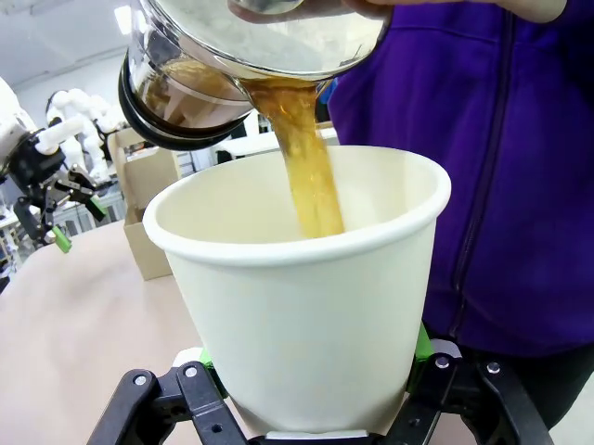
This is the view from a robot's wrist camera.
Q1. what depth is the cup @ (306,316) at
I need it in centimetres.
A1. 7 cm

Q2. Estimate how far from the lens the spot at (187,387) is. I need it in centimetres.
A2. 9 cm

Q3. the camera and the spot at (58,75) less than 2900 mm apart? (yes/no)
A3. No

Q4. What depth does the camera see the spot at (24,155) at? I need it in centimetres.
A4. 35 cm

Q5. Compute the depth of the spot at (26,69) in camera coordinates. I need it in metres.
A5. 3.67 m

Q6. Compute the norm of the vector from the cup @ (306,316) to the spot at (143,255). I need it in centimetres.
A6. 45 cm

